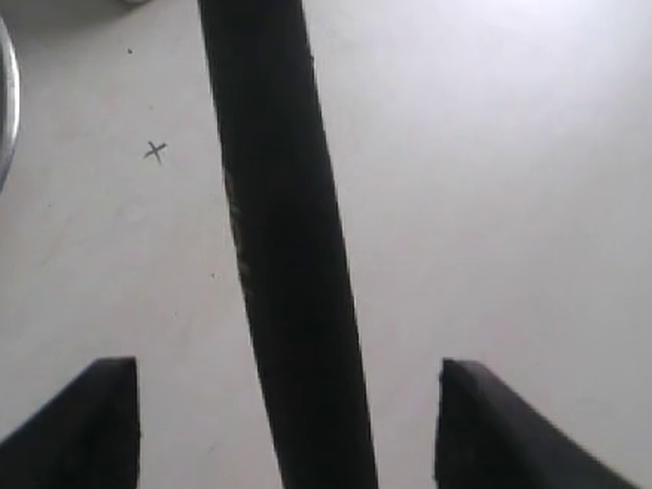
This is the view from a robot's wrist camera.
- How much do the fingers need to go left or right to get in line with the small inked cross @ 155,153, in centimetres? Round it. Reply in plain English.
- Compared with the fingertips, the small inked cross @ 155,153 sits off to the side by 5 centimetres left.
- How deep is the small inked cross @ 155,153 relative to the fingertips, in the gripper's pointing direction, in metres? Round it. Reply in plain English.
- Counting only the direction the gripper points, the small inked cross @ 155,153 is ahead of the jaw tips by 0.16 metres.
